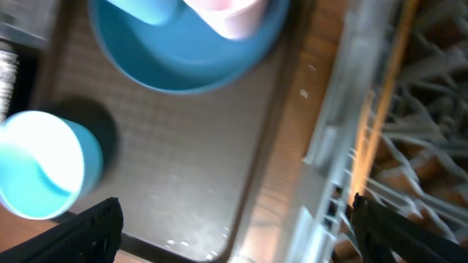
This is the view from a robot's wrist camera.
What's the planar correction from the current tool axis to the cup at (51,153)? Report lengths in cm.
23.5 left, 8.3 down

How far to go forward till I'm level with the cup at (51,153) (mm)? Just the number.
191

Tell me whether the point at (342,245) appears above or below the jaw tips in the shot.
below

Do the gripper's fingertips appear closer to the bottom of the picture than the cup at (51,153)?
yes

